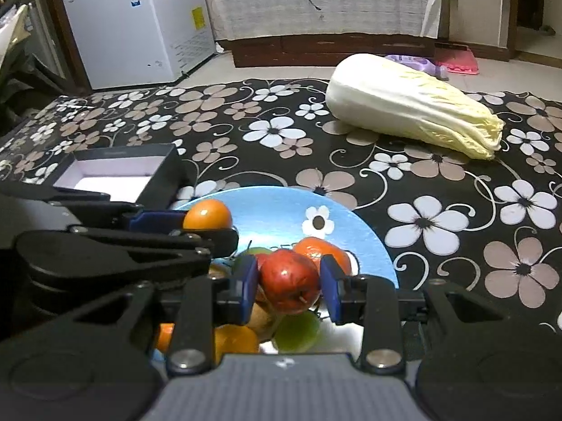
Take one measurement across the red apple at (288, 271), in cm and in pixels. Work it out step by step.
Actual size ≈ 2.8 cm
Opposite edges: (286, 249), (292, 313)
Size in the image = √((292 - 286)² + (313 - 249)²) = 64 px
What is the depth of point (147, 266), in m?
0.117
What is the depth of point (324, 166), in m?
0.347
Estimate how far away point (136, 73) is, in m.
1.884
